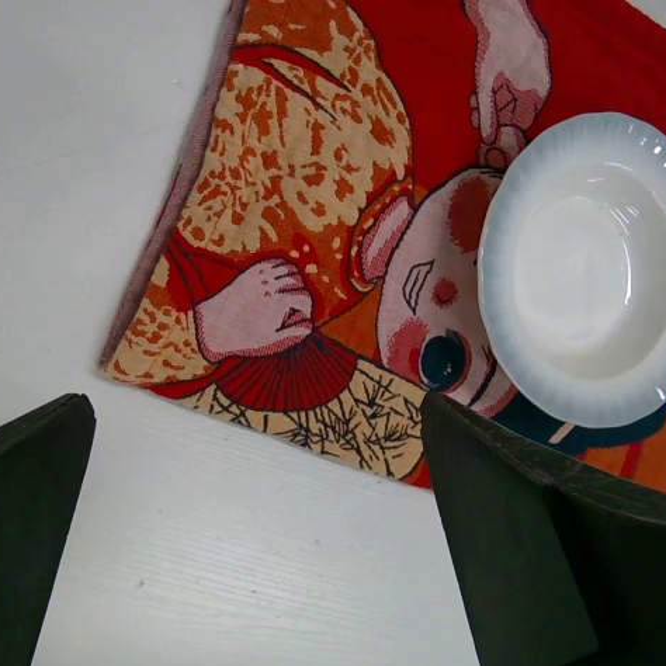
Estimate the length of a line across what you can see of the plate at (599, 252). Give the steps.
Actual size ≈ 20.4 cm
Opposite edges: (598, 114), (598, 426)
Size in pixels = 426 - 114 = 312 px
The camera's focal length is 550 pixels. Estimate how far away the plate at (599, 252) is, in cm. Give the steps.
Depth = focal length · actual size / size in pixels = 550 · 20.4 / 312 = 36.0 cm
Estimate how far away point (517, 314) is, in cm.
35.5
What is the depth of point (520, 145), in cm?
37.8
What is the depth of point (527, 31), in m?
0.371
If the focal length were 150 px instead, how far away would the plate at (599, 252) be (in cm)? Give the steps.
Depth = focal length · actual size / size in pixels = 150 · 20.4 / 312 = 9.8 cm
